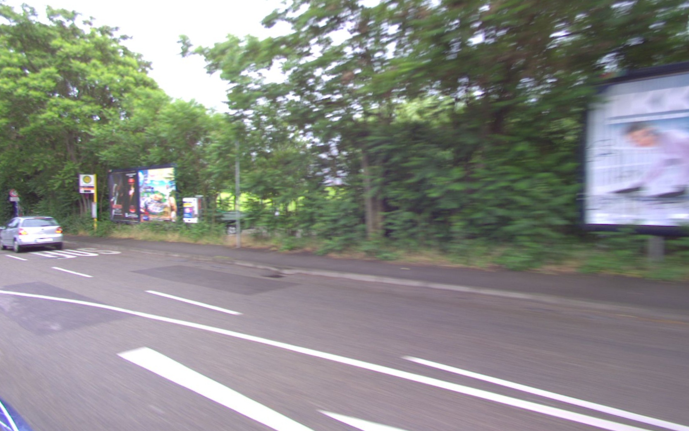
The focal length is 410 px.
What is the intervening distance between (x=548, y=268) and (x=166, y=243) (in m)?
15.2

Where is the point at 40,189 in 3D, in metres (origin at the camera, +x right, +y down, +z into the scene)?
(-21.29, -1.75, 28.34)

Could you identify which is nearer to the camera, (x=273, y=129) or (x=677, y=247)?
(x=677, y=247)

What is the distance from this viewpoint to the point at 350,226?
11.0 metres

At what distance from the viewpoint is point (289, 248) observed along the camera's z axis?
40.7 ft

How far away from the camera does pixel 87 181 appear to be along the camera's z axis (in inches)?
902

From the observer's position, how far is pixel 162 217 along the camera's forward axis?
19.0m

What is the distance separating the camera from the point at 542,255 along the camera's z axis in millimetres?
7825

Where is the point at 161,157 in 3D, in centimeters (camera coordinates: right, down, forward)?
(-811, -249, 1807)

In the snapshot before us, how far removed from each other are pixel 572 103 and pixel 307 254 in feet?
24.9

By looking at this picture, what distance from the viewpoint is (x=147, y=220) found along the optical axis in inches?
784

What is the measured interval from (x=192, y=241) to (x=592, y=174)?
13.6m

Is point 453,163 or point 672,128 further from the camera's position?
point 453,163

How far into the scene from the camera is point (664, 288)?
671 cm

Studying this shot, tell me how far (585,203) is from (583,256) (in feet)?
3.22

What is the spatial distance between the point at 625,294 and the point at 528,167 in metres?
2.90

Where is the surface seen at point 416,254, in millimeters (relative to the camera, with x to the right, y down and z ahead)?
(1731, 898, 9960)

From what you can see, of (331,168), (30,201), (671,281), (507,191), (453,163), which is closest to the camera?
(671,281)

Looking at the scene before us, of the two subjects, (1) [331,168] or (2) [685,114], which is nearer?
(2) [685,114]

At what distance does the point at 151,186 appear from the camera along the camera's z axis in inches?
763

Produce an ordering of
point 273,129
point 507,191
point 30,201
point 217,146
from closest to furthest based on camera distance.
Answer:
point 507,191 < point 273,129 < point 217,146 < point 30,201

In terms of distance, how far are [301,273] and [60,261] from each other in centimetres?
1011

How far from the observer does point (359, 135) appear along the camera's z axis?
35.5 feet
